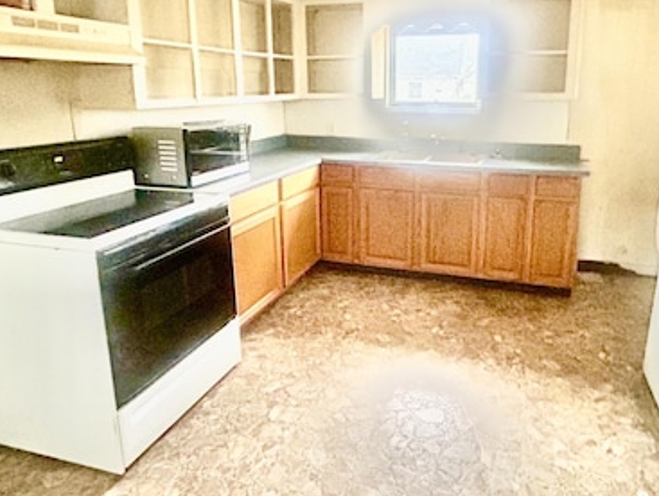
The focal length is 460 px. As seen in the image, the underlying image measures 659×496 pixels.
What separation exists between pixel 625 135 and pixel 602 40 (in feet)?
2.53

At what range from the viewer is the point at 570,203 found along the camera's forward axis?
301cm

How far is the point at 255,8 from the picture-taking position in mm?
3588

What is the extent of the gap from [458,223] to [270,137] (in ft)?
6.27

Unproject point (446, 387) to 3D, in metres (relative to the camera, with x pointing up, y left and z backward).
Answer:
(-0.70, -0.64, -2.49)

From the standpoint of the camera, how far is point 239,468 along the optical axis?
6.95ft

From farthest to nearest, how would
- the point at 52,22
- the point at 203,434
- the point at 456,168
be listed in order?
the point at 456,168, the point at 203,434, the point at 52,22

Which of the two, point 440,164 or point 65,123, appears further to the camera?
point 440,164

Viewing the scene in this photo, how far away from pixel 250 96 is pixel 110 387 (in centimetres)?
224

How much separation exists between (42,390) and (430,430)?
64.3 inches

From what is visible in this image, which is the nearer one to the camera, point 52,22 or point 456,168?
point 52,22

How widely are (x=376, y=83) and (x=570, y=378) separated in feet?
8.31

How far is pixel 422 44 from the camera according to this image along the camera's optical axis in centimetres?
351

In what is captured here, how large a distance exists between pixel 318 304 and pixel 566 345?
166 centimetres

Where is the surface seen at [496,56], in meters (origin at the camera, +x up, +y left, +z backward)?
(1.56, -1.36, -3.37)

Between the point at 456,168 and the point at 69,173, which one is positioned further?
the point at 456,168

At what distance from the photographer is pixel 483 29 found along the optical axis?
3.30 meters

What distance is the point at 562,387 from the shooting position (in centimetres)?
240

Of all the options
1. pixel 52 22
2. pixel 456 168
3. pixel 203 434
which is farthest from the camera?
pixel 456 168

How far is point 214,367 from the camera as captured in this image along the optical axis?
8.51 ft

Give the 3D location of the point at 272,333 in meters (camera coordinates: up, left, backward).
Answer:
(-0.50, 0.33, -3.10)

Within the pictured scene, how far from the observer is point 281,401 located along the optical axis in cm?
249

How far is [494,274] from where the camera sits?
340 centimetres
